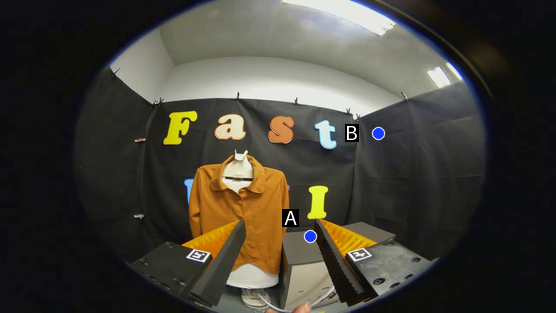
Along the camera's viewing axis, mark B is 99 cm out.
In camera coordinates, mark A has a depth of 60 cm.
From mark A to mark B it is 105 cm.
